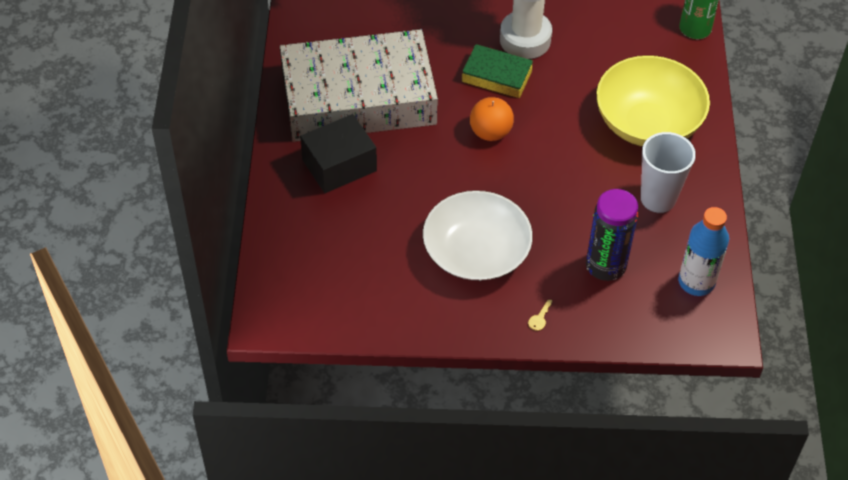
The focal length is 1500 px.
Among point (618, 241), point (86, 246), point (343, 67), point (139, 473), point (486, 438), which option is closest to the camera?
point (139, 473)

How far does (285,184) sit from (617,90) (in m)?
0.544

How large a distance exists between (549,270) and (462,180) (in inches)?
8.13

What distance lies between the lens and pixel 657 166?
224.3 centimetres

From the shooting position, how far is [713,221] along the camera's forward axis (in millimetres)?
2044

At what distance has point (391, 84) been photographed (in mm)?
2307

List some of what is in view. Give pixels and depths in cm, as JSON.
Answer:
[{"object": "box", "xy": [338, 153], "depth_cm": 223.1}, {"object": "cup", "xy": [664, 170], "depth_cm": 224.9}]

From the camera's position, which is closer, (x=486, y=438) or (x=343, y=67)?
(x=486, y=438)

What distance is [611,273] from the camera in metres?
2.152

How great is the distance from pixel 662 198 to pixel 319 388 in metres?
0.863

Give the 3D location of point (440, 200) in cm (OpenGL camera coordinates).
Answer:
(2.5, 5.9, -225.5)

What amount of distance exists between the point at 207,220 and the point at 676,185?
685 millimetres

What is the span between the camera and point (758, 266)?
9.719 feet

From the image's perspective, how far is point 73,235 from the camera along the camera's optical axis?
2987 millimetres

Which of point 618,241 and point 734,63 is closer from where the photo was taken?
point 618,241

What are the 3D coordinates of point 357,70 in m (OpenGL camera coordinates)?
(-0.103, 0.263, -2.324)

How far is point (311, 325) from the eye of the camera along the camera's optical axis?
2.123 metres

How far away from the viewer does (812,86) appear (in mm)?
3241
